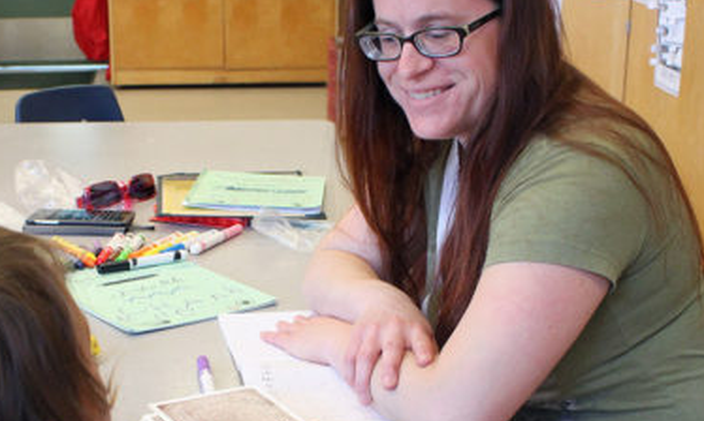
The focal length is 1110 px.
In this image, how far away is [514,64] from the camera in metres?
1.29

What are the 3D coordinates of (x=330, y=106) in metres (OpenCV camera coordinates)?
(-0.12, -0.55, 5.88)

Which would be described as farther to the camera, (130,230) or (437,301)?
(130,230)

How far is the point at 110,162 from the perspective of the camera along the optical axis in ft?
7.96

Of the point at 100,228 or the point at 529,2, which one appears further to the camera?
the point at 100,228

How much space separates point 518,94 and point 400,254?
14.8 inches

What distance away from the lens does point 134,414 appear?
4.07ft

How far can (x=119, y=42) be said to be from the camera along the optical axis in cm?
708

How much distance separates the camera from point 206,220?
200 cm

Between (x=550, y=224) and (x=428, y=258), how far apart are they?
0.40 meters

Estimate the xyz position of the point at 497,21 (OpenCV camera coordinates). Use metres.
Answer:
(0.17, -0.22, 1.30)

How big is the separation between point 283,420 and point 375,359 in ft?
0.46

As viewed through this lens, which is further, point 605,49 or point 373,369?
point 605,49

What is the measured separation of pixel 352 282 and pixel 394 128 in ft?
0.78

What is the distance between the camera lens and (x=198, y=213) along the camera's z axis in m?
2.00

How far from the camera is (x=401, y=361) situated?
123cm

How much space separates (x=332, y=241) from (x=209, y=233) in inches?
12.7

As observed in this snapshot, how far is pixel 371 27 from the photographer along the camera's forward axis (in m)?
1.41

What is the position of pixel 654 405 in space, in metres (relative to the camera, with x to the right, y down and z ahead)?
(0.34, 0.22, 1.26)

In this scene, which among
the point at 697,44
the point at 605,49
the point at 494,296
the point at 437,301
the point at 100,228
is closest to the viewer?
the point at 494,296

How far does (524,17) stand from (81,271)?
825mm

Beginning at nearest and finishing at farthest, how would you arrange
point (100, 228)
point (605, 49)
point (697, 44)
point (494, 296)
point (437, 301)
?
point (494, 296), point (437, 301), point (100, 228), point (697, 44), point (605, 49)

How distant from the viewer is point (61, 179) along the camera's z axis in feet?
7.26
